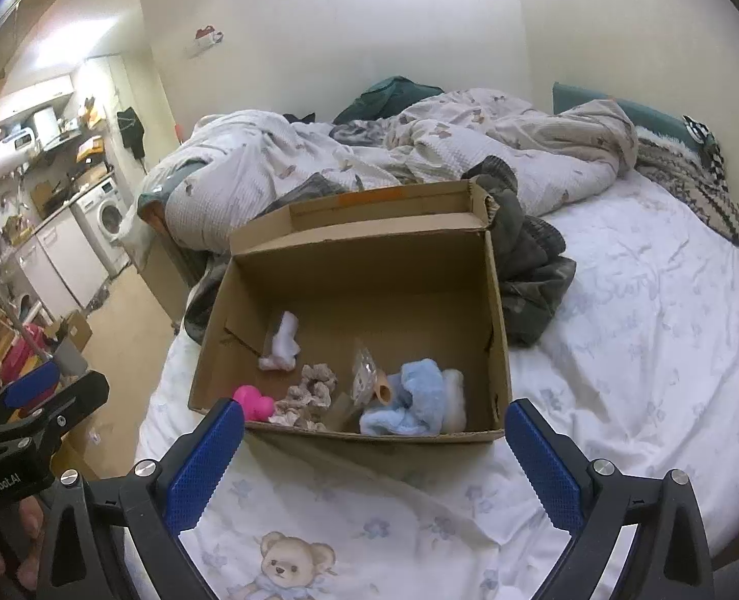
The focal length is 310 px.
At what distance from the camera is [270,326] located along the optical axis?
15.99 inches

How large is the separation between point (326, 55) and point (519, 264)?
1.600 meters

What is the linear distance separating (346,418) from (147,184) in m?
0.886

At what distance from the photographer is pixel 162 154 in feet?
8.993

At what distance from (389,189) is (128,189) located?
127.55 inches

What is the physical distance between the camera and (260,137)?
780 millimetres

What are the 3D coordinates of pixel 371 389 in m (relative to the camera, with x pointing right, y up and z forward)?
(0.002, -0.083, 0.284)

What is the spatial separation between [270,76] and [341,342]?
65.03 inches

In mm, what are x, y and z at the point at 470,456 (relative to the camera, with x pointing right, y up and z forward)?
(94, -146, 256)

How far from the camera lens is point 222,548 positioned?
211 mm

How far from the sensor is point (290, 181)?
60.0cm

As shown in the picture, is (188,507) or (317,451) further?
(317,451)

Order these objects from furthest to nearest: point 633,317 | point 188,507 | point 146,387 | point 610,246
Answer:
point 146,387 → point 610,246 → point 633,317 → point 188,507

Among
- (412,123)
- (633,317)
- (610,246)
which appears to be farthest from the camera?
(412,123)

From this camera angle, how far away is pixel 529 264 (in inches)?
13.43

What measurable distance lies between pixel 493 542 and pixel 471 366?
180 millimetres

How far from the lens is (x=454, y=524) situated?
0.689 ft

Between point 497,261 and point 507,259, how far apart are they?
14 mm

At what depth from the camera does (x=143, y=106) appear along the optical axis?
89.97 inches

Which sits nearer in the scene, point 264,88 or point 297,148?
point 297,148

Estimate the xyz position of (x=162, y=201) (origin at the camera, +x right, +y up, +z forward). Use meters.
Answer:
(-0.434, 0.211, 0.532)

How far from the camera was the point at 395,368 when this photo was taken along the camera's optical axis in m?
0.332
